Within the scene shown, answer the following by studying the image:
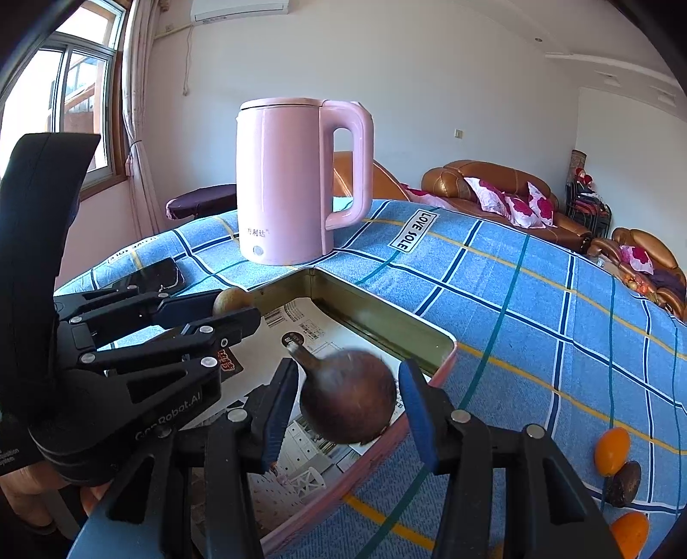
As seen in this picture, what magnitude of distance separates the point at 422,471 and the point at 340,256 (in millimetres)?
283

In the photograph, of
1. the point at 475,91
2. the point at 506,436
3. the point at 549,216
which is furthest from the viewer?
the point at 549,216

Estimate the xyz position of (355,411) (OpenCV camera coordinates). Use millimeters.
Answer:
(3, 46, 98)

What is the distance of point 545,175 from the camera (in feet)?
8.450

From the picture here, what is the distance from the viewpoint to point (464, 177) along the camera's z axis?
81.26 inches

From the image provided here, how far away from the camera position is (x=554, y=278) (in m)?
0.261

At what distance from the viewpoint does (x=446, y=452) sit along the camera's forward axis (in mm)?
62

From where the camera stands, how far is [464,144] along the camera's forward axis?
219.1 cm

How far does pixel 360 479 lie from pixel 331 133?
336 millimetres

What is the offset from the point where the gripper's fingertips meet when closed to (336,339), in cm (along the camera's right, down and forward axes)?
(-1.0, 0.1, 9.2)

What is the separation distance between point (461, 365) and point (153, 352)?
0.691 ft

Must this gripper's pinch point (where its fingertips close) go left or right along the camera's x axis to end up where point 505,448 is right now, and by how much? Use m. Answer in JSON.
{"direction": "right", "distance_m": 0.048}

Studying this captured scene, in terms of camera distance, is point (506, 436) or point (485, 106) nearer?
point (506, 436)

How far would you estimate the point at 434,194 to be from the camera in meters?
2.128

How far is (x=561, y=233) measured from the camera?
204.1 centimetres

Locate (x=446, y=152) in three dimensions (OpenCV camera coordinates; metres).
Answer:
(0.991, -1.417, 2.203)

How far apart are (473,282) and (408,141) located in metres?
2.312

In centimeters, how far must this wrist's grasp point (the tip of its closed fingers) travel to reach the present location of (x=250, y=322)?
6.7

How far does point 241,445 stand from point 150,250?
1.223ft

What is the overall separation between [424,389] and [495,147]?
3202 millimetres

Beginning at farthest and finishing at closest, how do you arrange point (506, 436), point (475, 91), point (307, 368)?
point (475, 91) → point (307, 368) → point (506, 436)

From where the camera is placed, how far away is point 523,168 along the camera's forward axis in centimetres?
245.4

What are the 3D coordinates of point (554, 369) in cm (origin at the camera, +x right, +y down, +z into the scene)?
(19.5, 6.9, 18.5)

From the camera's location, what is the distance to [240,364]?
0.191 m

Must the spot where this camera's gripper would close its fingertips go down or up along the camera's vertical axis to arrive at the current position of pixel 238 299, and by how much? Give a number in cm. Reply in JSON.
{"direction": "up", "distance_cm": 3.4}

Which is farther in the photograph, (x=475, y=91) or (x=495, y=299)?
(x=475, y=91)

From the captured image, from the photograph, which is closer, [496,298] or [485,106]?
[496,298]
